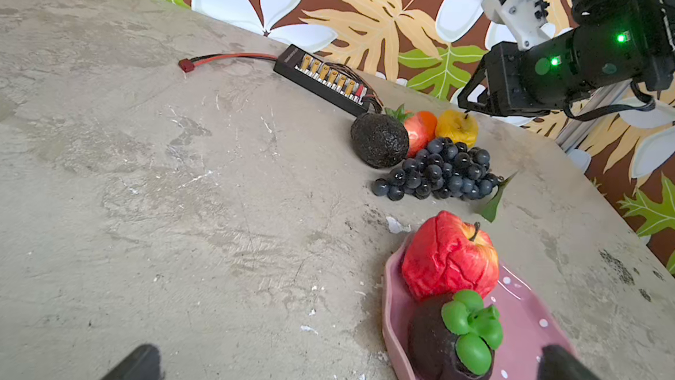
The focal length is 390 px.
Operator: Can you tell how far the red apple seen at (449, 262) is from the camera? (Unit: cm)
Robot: 29.5 cm.
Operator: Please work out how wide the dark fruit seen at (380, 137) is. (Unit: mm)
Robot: 65 mm.
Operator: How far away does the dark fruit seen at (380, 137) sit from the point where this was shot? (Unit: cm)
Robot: 42.8 cm.
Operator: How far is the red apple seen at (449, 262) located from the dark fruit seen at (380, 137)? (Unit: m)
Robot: 0.168 m.
